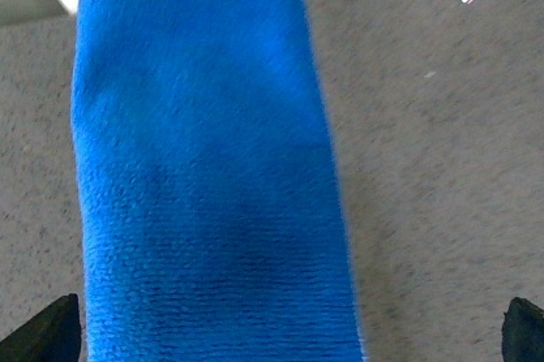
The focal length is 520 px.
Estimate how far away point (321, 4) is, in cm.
39.0
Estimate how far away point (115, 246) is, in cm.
17.0
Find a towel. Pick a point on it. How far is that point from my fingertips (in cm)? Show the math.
Where the fingertips would meet: pixel (285, 318), depth ≈ 10.2 cm
Towel: pixel (215, 254), depth ≈ 17.1 cm
Ahead = object depth − fingertip depth = 17.1 − 10.2 = 6.9 cm
Right of the fingertips ≈ -1.7 cm
Down from the fingertips ≈ -0.6 cm
Distance = √(ahead² + right² + down²) = √(6.9² + (-1.7)² + (-0.6)²) = 7.1 cm
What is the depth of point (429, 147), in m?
0.344
